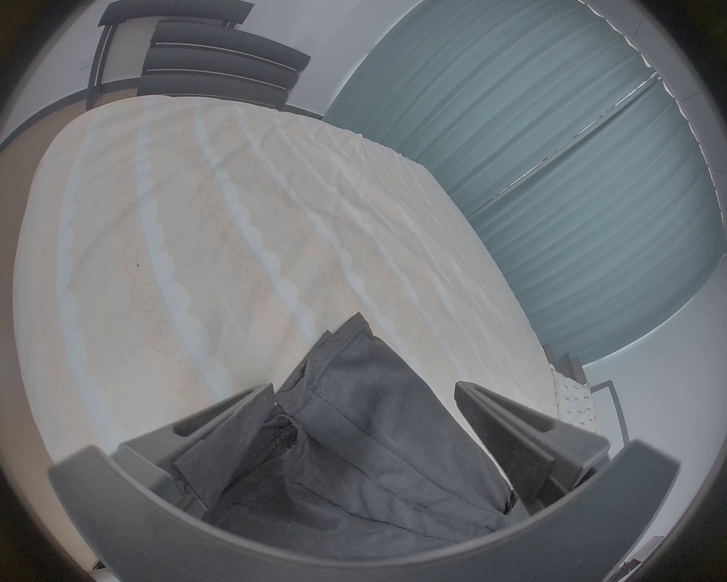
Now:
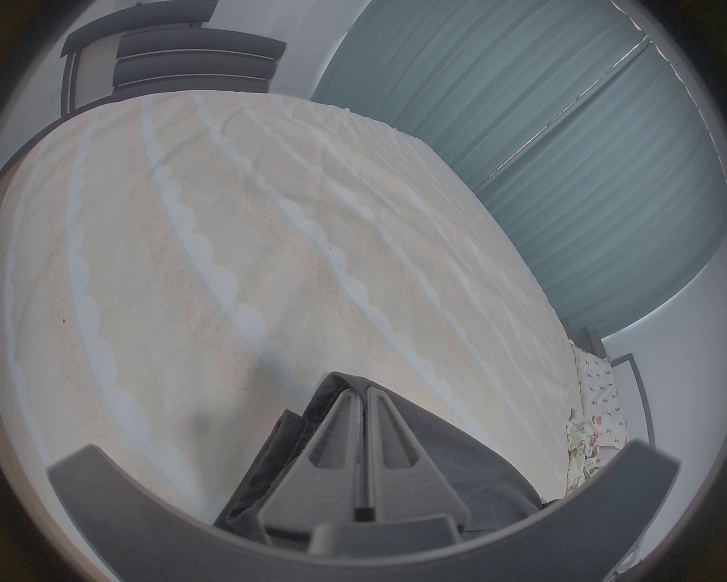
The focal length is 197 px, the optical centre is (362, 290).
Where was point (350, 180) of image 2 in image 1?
[358, 201]
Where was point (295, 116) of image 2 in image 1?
[317, 139]
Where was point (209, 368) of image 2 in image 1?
[258, 312]
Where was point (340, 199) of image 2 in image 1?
[350, 216]
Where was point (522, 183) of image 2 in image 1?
[514, 213]
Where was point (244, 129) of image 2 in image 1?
[278, 147]
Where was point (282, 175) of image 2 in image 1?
[308, 192]
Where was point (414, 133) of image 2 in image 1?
[418, 158]
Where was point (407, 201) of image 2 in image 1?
[402, 222]
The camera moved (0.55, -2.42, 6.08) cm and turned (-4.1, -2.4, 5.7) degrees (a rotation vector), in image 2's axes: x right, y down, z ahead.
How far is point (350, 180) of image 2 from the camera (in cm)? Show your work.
Same point in image 1: (358, 201)
Lens distortion: too large to triangulate
Estimated depth ≈ 23.4 cm
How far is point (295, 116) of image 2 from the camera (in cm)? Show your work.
Same point in image 1: (317, 139)
Lens distortion: too large to triangulate
Estimated depth ≈ 26.8 cm
